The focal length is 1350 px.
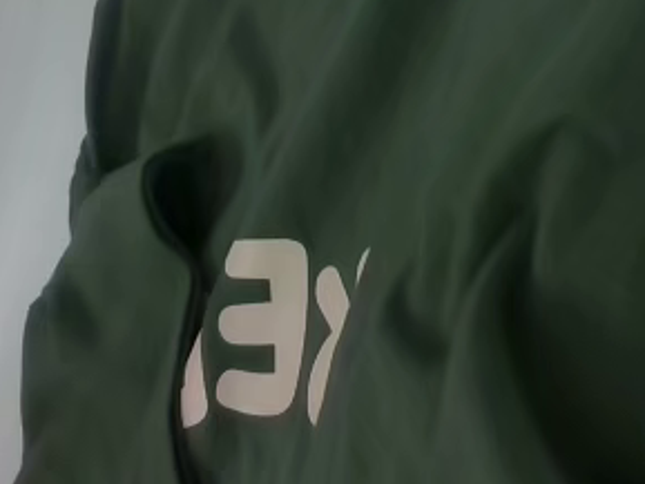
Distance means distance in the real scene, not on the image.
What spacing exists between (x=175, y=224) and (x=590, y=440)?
9.61 inches

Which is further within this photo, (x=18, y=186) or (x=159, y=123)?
(x=18, y=186)

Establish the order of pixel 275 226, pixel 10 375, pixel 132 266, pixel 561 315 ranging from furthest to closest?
pixel 10 375, pixel 132 266, pixel 275 226, pixel 561 315

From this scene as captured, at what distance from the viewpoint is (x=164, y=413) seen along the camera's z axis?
457mm

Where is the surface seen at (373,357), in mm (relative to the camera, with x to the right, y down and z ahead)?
(13, 30, 347)

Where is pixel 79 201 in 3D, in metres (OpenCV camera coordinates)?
(-0.106, -0.018, 0.606)

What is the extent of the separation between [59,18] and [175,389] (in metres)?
0.381

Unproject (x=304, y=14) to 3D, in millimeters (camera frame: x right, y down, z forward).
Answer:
(-6, -79, 467)

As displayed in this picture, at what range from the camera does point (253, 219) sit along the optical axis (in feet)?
1.407

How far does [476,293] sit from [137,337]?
22.1 centimetres

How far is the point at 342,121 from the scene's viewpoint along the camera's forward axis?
0.401m

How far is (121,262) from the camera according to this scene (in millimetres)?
504

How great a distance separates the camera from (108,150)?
0.599 metres

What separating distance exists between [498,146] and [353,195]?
0.080 metres

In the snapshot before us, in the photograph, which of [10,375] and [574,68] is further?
[10,375]

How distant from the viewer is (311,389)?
1.261 feet

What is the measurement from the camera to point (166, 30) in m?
0.581

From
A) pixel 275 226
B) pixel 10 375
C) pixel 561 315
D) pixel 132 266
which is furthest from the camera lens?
pixel 10 375

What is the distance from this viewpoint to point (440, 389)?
312 millimetres

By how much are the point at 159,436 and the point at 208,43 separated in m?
0.162

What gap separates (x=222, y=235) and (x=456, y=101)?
140mm

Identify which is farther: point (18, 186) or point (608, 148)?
point (18, 186)

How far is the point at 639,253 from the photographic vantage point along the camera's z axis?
11.00 inches
